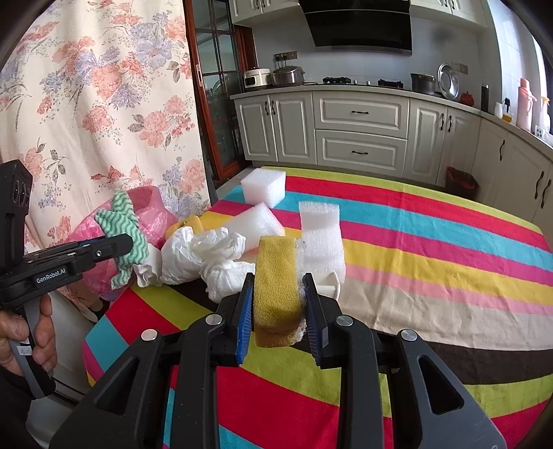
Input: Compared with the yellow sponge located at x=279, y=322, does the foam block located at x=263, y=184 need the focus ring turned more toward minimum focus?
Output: no
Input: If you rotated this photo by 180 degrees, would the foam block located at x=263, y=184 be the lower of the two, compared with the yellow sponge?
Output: yes
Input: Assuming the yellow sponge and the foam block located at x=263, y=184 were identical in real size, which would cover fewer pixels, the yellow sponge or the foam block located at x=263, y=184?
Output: the foam block
